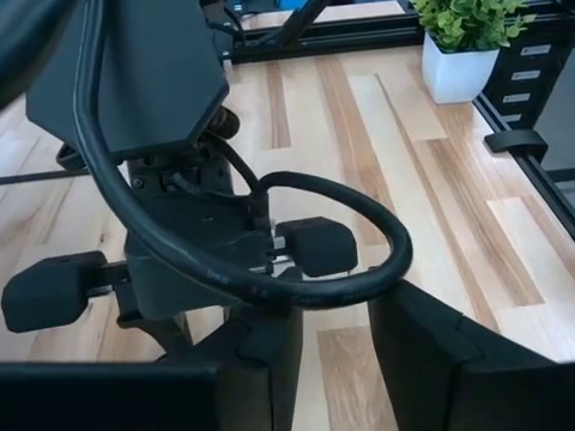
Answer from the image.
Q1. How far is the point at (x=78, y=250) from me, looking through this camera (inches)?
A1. 14.4 in

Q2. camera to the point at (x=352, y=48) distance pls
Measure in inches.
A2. 23.2 in

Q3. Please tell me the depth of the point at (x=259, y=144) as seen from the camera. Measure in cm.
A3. 45.2 cm

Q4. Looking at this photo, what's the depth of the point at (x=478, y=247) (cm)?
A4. 32.8 cm

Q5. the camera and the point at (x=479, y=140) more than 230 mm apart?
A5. Yes

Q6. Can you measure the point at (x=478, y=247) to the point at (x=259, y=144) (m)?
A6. 0.258 m

